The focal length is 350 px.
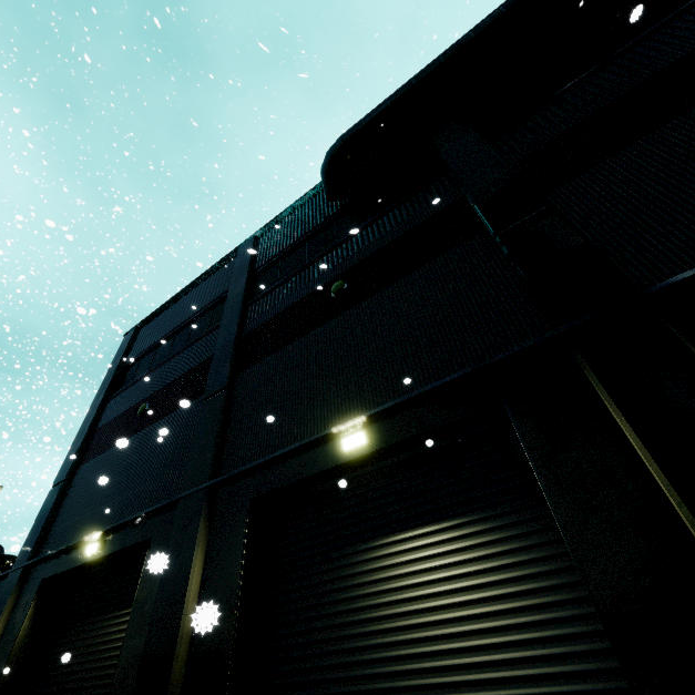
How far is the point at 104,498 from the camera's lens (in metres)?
10.2

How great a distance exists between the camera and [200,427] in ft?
28.8

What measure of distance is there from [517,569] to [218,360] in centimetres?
851

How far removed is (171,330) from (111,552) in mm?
8295

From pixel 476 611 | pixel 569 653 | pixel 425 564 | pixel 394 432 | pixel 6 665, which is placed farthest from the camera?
pixel 6 665

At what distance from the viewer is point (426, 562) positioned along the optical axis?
4.71m

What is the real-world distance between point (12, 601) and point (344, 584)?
11.0 metres

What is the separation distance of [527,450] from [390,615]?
2.77 metres

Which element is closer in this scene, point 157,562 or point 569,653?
point 157,562

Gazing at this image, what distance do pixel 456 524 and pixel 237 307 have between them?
9.00m

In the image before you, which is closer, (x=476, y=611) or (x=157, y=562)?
(x=157, y=562)

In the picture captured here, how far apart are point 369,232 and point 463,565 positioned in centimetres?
769

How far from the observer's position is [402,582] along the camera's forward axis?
4747 millimetres

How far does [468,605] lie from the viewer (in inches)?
165

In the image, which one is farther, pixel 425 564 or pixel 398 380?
pixel 398 380

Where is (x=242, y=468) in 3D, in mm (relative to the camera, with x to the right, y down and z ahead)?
(-2067, 2358, 6964)

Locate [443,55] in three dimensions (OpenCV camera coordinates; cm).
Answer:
(256, -776, 938)

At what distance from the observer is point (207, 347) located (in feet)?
37.9

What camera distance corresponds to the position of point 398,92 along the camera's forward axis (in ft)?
32.5

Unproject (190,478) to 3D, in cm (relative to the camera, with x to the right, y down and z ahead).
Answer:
(-350, 289, 790)

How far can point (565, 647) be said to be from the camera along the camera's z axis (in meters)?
3.55

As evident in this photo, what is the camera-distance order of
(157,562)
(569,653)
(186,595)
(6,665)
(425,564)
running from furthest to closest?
(6,665), (186,595), (425,564), (569,653), (157,562)

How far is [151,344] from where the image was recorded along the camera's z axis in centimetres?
1508
